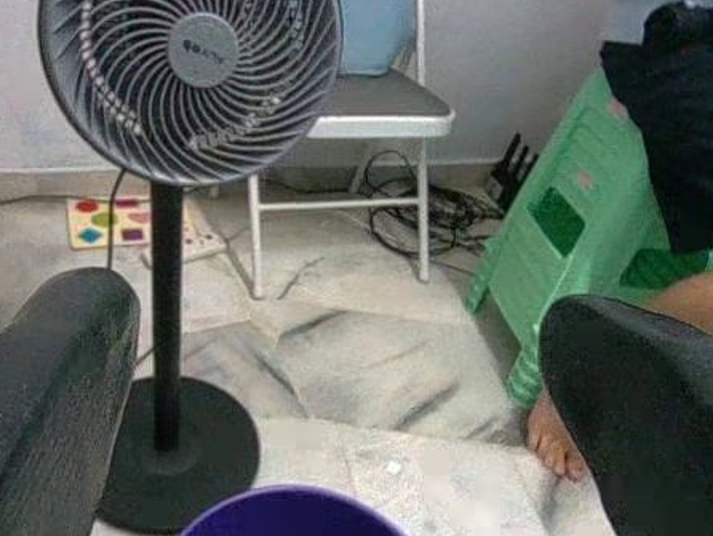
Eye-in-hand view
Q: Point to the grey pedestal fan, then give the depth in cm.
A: (192,34), 53 centimeters
